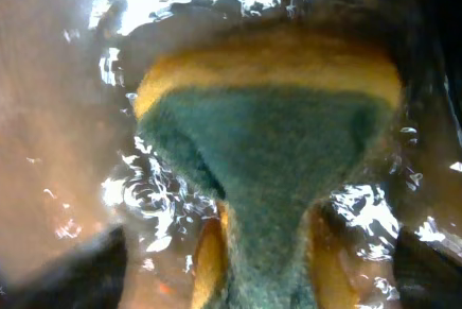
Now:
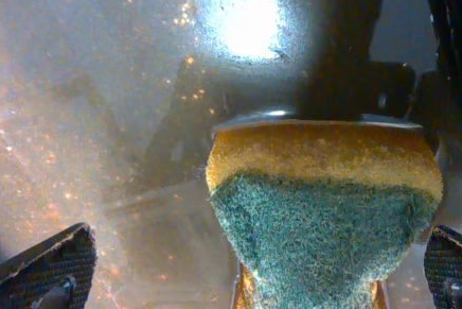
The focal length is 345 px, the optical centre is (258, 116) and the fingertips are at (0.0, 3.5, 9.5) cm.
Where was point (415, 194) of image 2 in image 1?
[369, 99]
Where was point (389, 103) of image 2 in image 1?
[346, 7]
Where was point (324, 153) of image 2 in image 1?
[265, 61]
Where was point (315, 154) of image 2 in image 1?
[257, 64]
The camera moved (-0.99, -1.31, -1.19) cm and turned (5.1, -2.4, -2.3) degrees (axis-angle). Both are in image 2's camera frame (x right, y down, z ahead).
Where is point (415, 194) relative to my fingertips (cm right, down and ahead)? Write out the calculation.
In image 1: (369, 99)
Lens distortion: small
With the camera's turn undone = (369, 99) rotated by (-5.1, 2.4, 2.3) degrees = (385, 135)
Disparity in y = 135 - 194 = -59 px
Pixels from centre = 135 - 116 = 19 px
Depth = (focal length * move down - pixels from centre * move ahead) / disparity = (345 * (-1.31) - 19 * (-1.19)) / (-59) = (-451.95 - (-22.61)) / (-59) = -429.34 / (-59) = 7.3 cm
Right of the camera = (x - centre x) * depth / focal length = (415 - 258) * 7.3 / 345 = 3.3 cm
Down from the camera = (y - centre y) * depth / focal length = (194 - 116) * 7.3 / 345 = 1.7 cm
Offset = (right, down, depth) - fingertips = (3.3, 1.7, 7.3) - (0.0, 3.5, 9.5) = (3.3, -1.8, -2.2) cm
If I closed now, would that point be between the fingertips? no
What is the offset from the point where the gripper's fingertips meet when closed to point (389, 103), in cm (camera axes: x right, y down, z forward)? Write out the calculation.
In image 1: (346, 7)
Lens distortion: small
With the camera's turn undone = (346, 7) rotated by (-5.1, 2.4, 2.3) degrees = (363, 43)
Disparity in y = 43 - 103 = -60 px
Pixels from centre = 43 - 116 = -73 px
Depth = (focal length * move down - pixels from centre * move ahead) / disparity = (345 * (-1.31) - (-73) * (-1.19)) / (-60) = (-451.95 - 86.87) / (-60) = -538.82 / (-60) = 9.0 cm
Right of the camera = (x - centre x) * depth / focal length = (389 - 258) * 9.0 / 345 = 3.4 cm
Down from the camera = (y - centre y) * depth / focal length = (103 - 116) * 9.0 / 345 = -0.3 cm
Offset = (right, down, depth) - fingertips = (3.4, -0.3, 9.0) - (0.0, 3.5, 9.5) = (3.4, -3.8, -0.5) cm
If I closed now, would that point be between the fingertips? no
